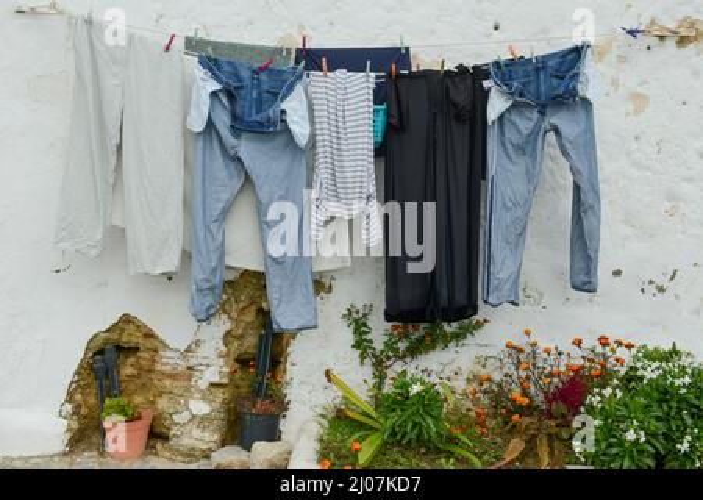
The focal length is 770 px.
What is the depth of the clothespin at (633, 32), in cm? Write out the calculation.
Edge pixels: (620, 28), (644, 30)
Actual span: about 13.8 cm
Span in pixels = sqrt((644 - 620)^2 + (30 - 28)^2) = 24 px
Distance = focal length * actual span / span in pixels = 770 * 13.8 / 24 = 442.8 cm
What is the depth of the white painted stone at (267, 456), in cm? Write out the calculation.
Edge pixels: (249, 454), (291, 454)
Actual span: about 23.0 cm
Span in pixels = 291 - 249 = 42 px
Distance = focal length * actual span / span in pixels = 770 * 23.0 / 42 = 421.7 cm
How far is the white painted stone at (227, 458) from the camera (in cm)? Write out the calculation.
Edge pixels: (210, 457), (249, 457)
Actual span: about 22.3 cm
Span in pixels = 249 - 210 = 39 px
Distance = focal length * actual span / span in pixels = 770 * 22.3 / 39 = 440.3 cm
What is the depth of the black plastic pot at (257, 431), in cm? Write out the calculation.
Edge pixels: (239, 431), (279, 431)
Actual span: about 23.0 cm
Span in pixels = 279 - 239 = 40 px
Distance = focal length * actual span / span in pixels = 770 * 23.0 / 40 = 442.8 cm
